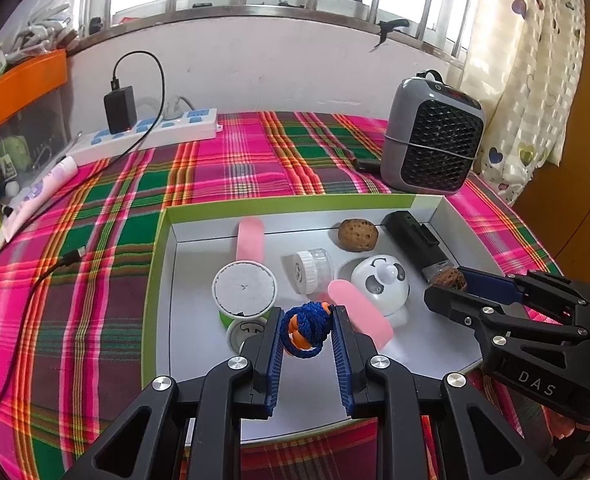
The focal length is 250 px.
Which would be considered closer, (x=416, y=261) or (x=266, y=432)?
(x=266, y=432)

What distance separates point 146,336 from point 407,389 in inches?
4.31

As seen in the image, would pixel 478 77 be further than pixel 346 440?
Yes

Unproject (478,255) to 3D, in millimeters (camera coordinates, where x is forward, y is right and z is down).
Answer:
(170, 154, 12)

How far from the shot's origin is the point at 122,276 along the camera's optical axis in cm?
15.4

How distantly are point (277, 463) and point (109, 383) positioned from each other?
106mm

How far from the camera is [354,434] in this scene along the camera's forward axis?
100 mm

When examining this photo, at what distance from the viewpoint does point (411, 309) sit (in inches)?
6.25

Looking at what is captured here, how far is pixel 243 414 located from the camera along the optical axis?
64 millimetres

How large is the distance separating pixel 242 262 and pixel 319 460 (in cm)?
11.5

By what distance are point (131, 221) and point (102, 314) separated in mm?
93

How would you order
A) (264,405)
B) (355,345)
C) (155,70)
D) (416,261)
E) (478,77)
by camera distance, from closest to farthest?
(264,405) → (355,345) → (416,261) → (155,70) → (478,77)

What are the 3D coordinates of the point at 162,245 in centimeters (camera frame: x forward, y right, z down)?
(14.6, -8.5, 0.3)

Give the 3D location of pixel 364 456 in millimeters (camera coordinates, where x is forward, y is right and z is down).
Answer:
(91, 35, 113)

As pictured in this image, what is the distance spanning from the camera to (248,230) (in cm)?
16.4

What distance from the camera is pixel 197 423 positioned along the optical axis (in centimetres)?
5.0

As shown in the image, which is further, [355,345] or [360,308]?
[360,308]

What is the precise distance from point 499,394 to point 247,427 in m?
0.172

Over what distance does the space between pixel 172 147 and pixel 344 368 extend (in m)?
0.338

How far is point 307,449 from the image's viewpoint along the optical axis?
0.310 feet

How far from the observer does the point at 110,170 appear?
256mm

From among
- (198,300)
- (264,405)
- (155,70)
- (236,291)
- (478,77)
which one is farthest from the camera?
(478,77)

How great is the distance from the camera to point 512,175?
1.768 feet
